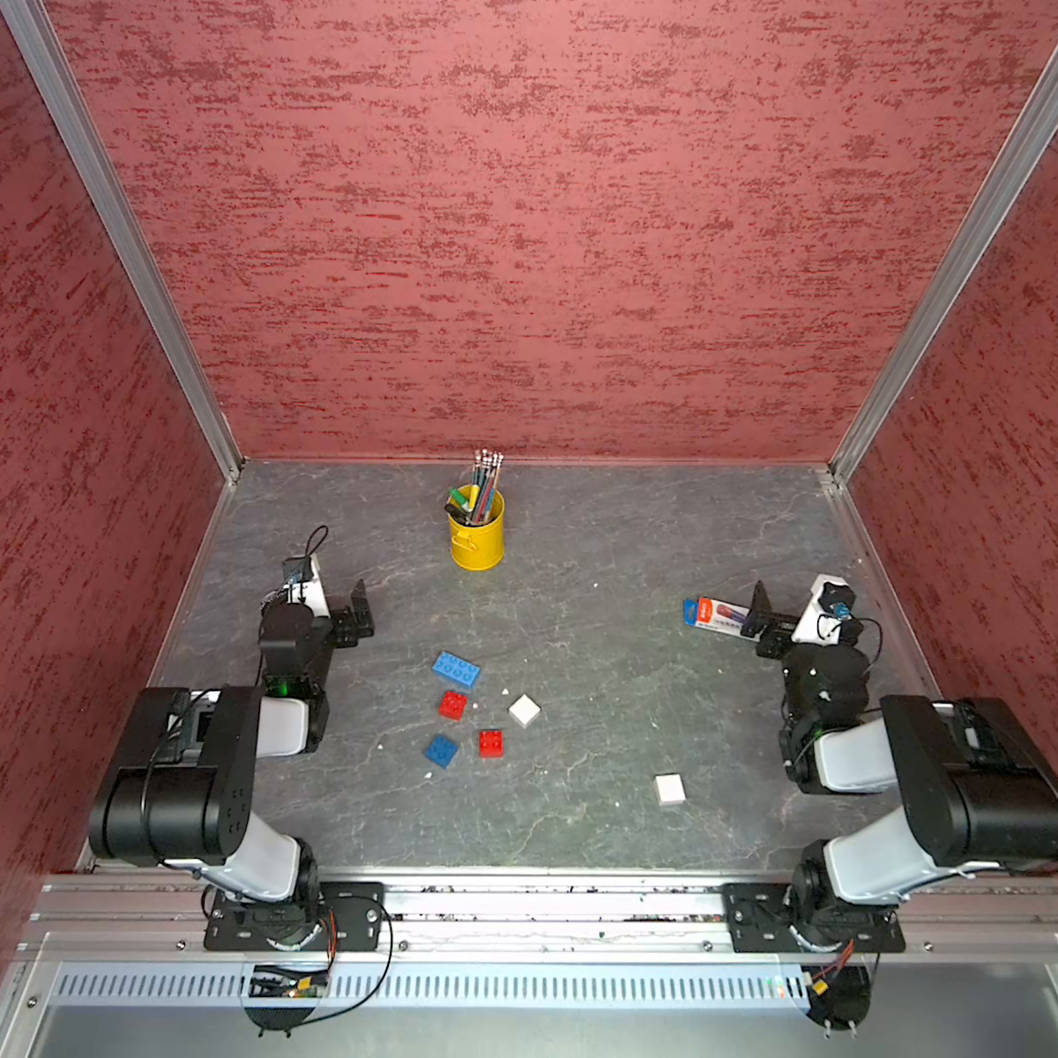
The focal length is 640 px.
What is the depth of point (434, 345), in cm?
105.7
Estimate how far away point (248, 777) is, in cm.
49.8
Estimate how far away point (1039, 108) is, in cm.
77.9
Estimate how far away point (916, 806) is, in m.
0.496
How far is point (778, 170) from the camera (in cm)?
84.7
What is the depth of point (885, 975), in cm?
72.5
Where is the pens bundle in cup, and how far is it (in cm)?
(472, 505), 101.8 cm
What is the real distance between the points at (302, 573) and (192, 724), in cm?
28.4
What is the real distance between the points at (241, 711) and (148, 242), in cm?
77.1
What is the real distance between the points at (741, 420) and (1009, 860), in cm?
85.3
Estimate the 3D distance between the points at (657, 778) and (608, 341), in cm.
67.2
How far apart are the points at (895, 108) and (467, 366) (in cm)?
66.9
